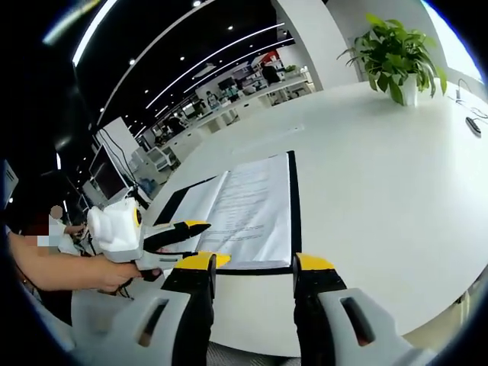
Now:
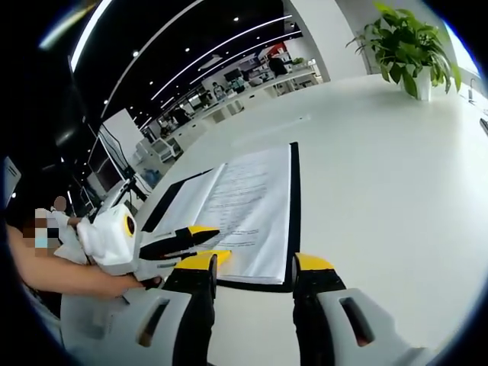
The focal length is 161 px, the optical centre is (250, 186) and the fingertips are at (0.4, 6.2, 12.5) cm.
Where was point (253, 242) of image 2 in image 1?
[260, 234]
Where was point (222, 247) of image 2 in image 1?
[231, 242]
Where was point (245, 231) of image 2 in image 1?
[253, 227]
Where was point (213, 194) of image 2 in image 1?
[220, 198]
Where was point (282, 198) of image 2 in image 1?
[283, 199]
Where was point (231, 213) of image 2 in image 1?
[238, 212]
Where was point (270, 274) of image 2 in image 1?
[278, 257]
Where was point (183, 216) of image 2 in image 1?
[193, 218]
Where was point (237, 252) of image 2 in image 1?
[245, 244]
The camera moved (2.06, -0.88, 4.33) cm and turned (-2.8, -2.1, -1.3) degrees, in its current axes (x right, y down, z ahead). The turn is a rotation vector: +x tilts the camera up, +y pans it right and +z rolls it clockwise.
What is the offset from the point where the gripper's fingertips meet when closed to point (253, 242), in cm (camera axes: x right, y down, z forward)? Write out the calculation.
Match in image 1: (260, 234)
Lens distortion: small
Without the rotation = (260, 234) rotated by (2.8, 2.1, 1.3) degrees = (265, 226)
Disparity in y = 226 - 242 = -16 px
Pixels from centre = 226 - 186 = 40 px
Depth = (focal length * move down - pixels from centre * move ahead) / disparity = (161 * (-0.88) - 40 * 4.33) / (-16) = (-141.68 - 173.2) / (-16) = -314.88 / (-16) = 19.7 cm
Right of the camera ~ 0.4 cm
Down from the camera ~ 7.1 cm
From the fingertips = (right, down, depth) - fingertips = (0.4, 7.1, 19.7) - (0.4, 6.2, 12.5) = (0.0, 0.9, 7.2) cm
Between the fingers? no
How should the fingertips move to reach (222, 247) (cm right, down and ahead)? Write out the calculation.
Match in image 1: (231, 242)
Lens distortion: too large to triangulate
Depth by eye ~ 21.9 cm
Right of the camera ~ -4.1 cm
Down from the camera ~ 8.8 cm
From the fingertips = (right, down, depth) - fingertips = (-4.1, 8.8, 21.9) - (0.4, 6.2, 12.5) = (-4.5, 2.6, 9.4) cm
Between the fingers? no
